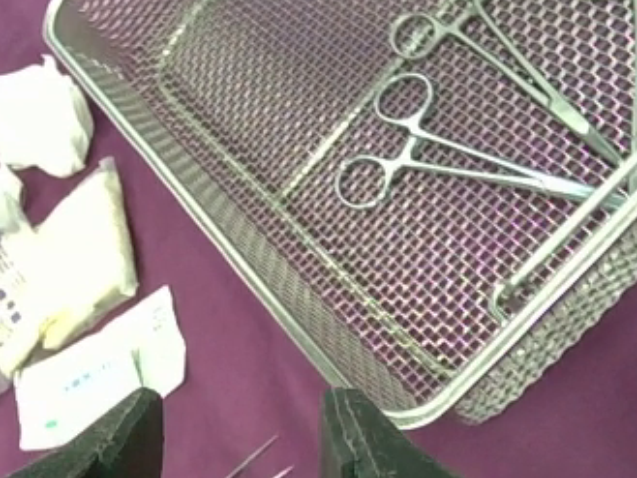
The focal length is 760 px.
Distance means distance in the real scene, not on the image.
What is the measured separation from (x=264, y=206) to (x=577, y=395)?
0.190 meters

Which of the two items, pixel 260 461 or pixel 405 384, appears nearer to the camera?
pixel 405 384

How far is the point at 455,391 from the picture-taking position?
0.252 meters

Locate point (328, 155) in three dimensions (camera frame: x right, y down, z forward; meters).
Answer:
(0.005, -0.042, 0.398)

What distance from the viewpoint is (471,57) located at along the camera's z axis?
0.375 meters

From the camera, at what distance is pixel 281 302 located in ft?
1.003

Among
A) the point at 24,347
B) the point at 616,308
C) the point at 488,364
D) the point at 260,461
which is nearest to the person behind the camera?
the point at 488,364

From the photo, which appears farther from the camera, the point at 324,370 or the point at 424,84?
the point at 424,84

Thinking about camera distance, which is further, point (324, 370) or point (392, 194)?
point (392, 194)

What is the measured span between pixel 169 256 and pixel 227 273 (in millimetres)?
44

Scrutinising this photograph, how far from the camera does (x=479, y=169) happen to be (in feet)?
1.151

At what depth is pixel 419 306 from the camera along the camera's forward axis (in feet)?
1.124

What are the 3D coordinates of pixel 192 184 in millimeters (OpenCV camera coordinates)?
(-62, -26, 376)

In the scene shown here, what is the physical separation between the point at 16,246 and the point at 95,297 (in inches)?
2.51

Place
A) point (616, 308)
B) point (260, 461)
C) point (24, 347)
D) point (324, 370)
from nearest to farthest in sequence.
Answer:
point (324, 370)
point (616, 308)
point (260, 461)
point (24, 347)

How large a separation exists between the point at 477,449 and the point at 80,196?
28.1cm

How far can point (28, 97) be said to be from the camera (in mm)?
517

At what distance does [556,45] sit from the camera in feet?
1.165

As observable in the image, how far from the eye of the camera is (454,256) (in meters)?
0.342

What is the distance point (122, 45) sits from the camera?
1.620ft

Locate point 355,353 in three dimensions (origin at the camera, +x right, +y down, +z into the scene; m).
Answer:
(0.016, 0.049, 0.325)

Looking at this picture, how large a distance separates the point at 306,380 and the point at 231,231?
7.9cm

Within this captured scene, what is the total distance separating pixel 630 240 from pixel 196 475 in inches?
9.11
